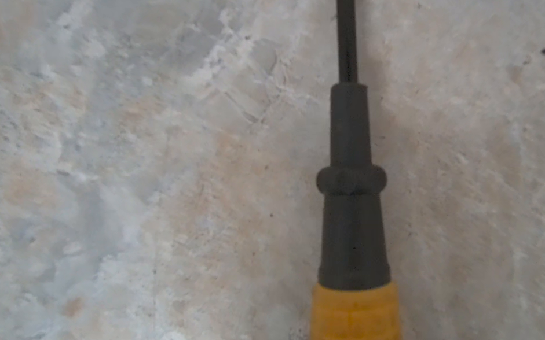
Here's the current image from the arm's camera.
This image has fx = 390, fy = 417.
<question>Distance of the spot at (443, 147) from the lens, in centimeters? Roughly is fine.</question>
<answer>9 centimeters</answer>
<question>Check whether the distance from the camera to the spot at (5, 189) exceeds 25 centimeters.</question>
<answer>no</answer>
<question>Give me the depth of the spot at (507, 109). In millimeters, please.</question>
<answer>86 millimeters</answer>
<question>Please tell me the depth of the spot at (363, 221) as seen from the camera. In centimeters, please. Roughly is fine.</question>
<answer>8 centimeters</answer>
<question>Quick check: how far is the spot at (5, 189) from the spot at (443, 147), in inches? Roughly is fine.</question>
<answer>4 inches</answer>
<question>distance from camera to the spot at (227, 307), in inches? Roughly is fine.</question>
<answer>4 inches</answer>
